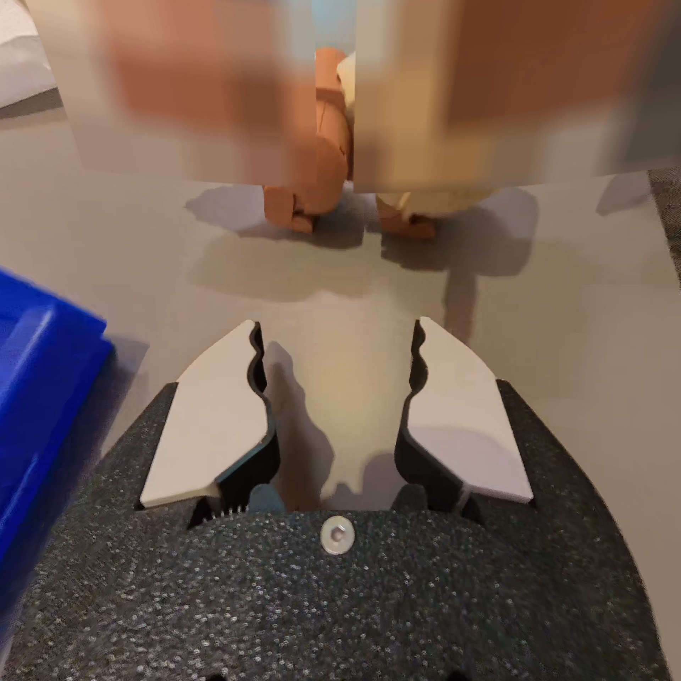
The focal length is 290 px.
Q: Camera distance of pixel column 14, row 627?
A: 130 millimetres
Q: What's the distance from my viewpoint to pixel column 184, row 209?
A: 199 millimetres
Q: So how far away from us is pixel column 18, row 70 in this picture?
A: 224 millimetres
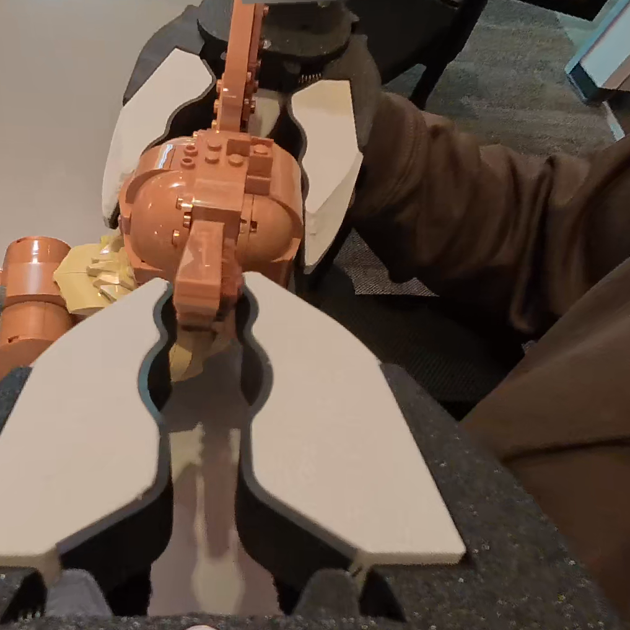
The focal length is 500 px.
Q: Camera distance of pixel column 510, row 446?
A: 309 millimetres
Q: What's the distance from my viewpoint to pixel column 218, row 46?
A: 223 millimetres
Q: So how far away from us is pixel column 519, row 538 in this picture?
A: 72 millimetres
